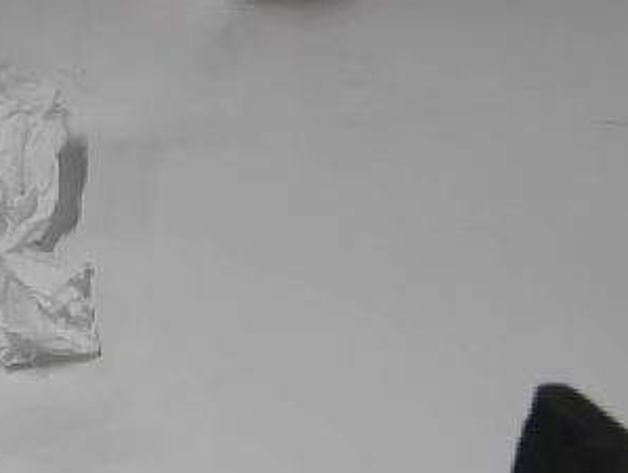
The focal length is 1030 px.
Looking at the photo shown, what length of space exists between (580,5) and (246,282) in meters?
0.234

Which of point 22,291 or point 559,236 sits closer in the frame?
point 22,291

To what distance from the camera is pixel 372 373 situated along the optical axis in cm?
37.6

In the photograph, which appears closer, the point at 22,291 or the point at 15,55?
the point at 22,291

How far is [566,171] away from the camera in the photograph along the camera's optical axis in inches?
17.51

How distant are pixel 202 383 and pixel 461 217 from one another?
13.0cm

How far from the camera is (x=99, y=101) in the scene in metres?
0.459

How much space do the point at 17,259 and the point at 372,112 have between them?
169 mm

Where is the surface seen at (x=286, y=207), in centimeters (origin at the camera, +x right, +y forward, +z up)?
(-1.1, 42.6, 1.2)

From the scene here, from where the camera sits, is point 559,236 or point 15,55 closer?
point 559,236

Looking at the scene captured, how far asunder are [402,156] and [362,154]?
0.017 meters

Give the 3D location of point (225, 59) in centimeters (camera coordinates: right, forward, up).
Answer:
(-4.1, 48.1, 8.2)

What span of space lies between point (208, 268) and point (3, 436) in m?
0.101

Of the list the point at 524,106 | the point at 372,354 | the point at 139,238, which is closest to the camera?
the point at 372,354

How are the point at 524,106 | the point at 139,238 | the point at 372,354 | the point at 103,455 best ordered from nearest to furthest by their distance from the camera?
1. the point at 103,455
2. the point at 372,354
3. the point at 139,238
4. the point at 524,106

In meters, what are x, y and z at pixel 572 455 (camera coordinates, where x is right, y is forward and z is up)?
(0.025, 0.103, -0.022)

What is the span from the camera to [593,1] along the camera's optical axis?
0.519 m

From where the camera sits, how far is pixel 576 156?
1.478 ft

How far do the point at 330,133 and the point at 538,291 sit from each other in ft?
0.376

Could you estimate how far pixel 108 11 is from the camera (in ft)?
1.639

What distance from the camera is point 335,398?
36.8cm

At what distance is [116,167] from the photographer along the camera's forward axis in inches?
17.13

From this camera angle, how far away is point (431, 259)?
412 mm
